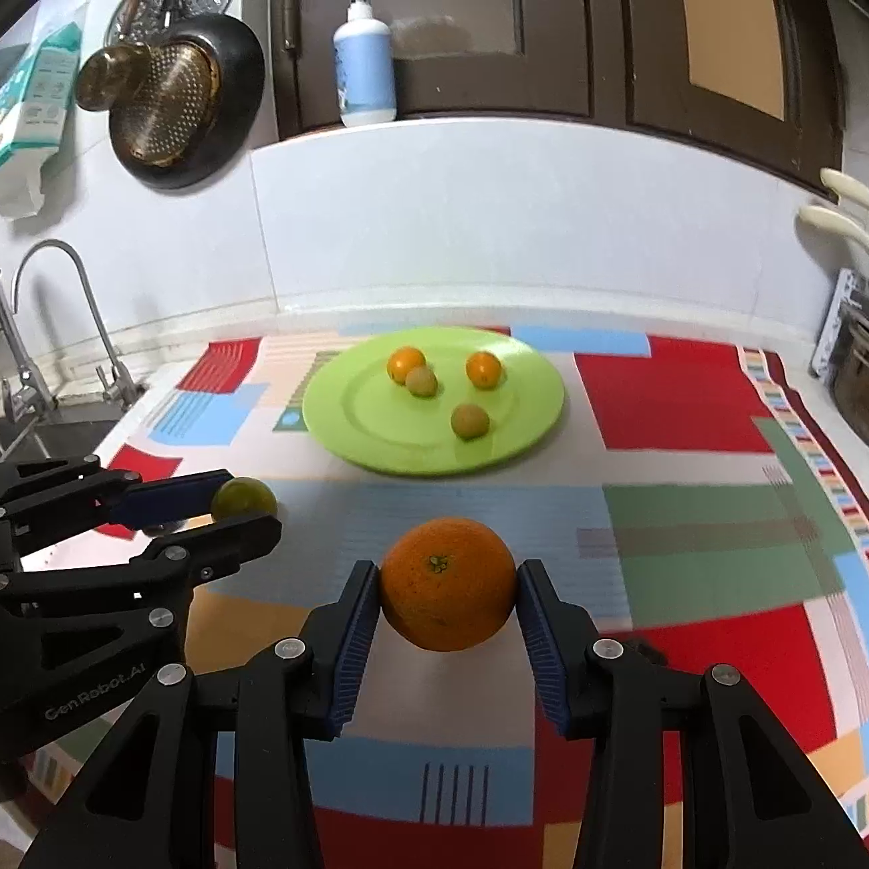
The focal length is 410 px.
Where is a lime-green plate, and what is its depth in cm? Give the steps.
Position in the image: (369, 420)
Edge pixels: (303, 401), (563, 401)
Apparent size = 563 - 303 = 260 px
Real size ≈ 21.2 cm
Distance = focal length × real size / apparent size = 410 × 21.2 / 260 = 33.4 cm
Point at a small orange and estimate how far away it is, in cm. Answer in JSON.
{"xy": [447, 580], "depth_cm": 10.7}
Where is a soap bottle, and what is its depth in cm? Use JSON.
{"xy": [369, 109], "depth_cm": 29.4}
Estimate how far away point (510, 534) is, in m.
0.245
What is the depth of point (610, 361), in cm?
39.2
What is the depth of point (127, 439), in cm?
31.5
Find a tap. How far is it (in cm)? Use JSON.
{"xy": [124, 388], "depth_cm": 41.1}
